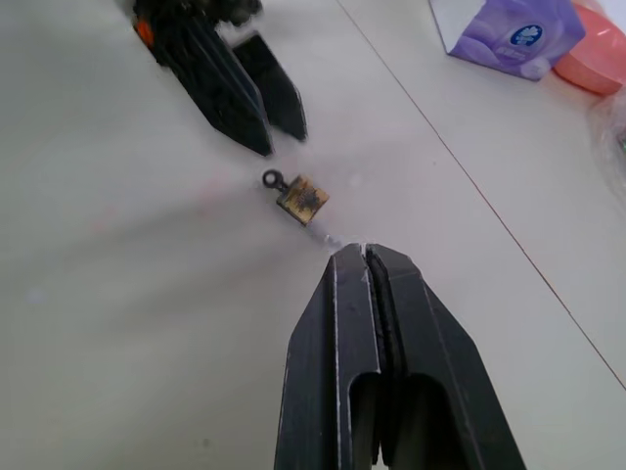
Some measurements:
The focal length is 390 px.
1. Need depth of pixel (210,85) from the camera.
18 centimetres
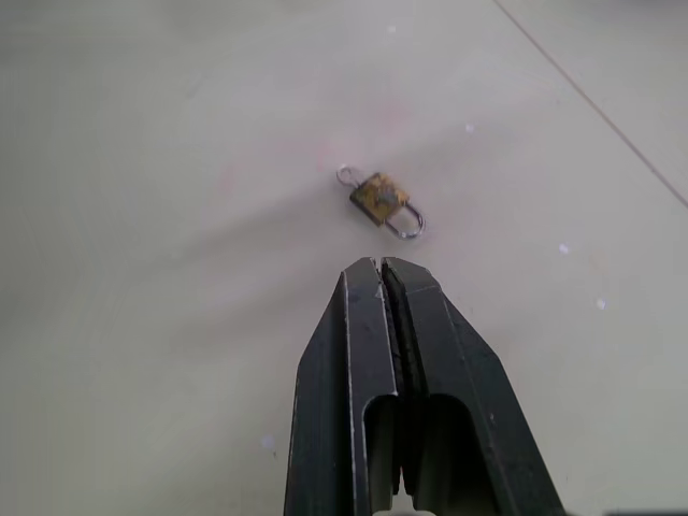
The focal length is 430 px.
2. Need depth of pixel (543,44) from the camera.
31 centimetres
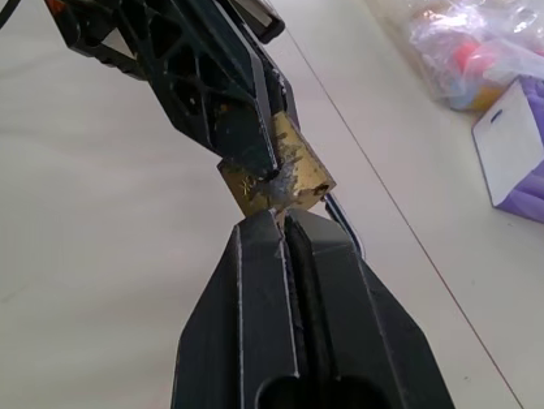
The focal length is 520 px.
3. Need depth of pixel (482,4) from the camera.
46 centimetres
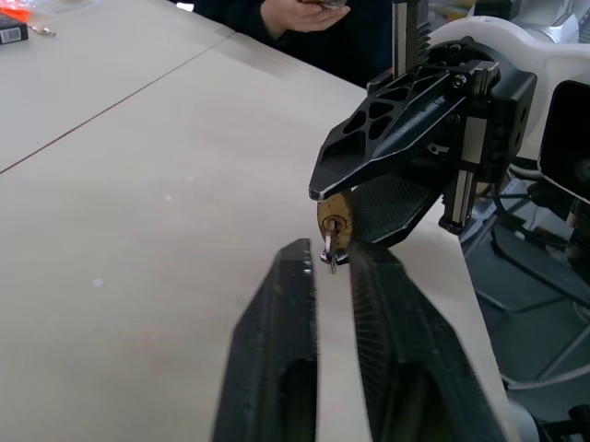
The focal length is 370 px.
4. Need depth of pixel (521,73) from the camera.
14 centimetres
